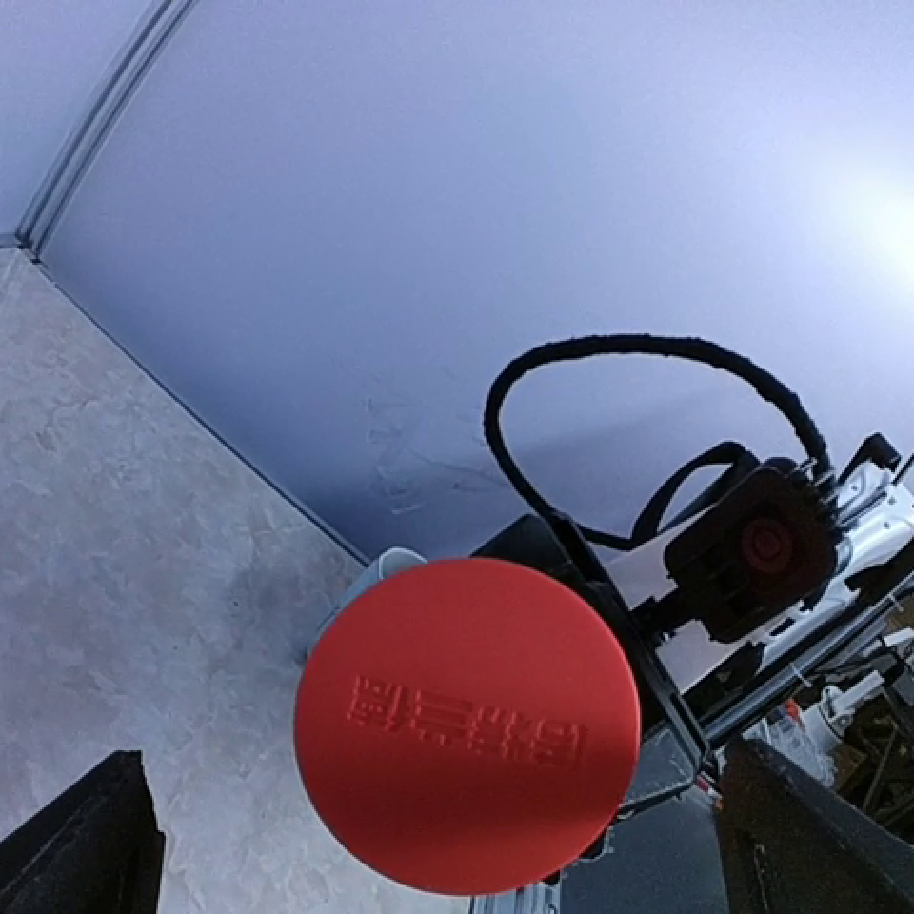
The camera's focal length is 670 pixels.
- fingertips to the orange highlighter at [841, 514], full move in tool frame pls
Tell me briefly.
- I can't tell, because I don't see any orange highlighter.
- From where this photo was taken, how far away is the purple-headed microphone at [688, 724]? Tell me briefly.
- No purple-headed microphone in view, so I can't say.
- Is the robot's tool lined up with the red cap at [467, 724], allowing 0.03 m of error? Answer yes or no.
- Yes.
